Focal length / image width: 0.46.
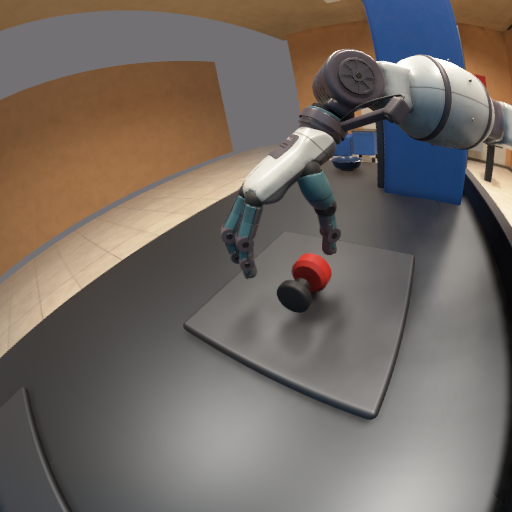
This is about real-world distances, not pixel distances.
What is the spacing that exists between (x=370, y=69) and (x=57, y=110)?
7.77m

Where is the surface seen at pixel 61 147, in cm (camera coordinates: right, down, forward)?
(-538.7, -300.5, 445.5)

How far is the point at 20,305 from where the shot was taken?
220.0 cm

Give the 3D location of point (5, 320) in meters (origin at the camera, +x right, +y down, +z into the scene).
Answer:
(-3.653, 0.941, 1.930)

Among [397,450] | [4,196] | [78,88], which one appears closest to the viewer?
[397,450]

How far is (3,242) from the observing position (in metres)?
3.60

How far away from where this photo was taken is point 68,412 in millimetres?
221

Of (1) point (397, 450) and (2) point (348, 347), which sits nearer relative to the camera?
(1) point (397, 450)

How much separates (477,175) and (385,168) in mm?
5520

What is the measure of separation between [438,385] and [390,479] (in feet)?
0.41

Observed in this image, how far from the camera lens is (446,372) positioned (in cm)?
19.9

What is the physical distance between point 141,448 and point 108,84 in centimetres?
846.9

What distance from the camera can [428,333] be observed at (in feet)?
0.83

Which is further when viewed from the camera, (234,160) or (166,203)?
(234,160)

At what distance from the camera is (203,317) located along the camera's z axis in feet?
1.14

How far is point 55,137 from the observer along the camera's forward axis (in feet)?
13.80

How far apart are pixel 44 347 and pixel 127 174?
7.62 m

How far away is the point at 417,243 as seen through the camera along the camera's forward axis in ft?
1.41

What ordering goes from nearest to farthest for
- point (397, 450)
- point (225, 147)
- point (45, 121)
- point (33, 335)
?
point (397, 450), point (33, 335), point (45, 121), point (225, 147)

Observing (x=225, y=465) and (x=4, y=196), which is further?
(x=4, y=196)

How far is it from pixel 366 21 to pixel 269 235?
27.780ft

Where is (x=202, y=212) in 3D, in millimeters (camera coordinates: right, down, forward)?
(-188, -153, 803)

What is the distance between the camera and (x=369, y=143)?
14.456 feet
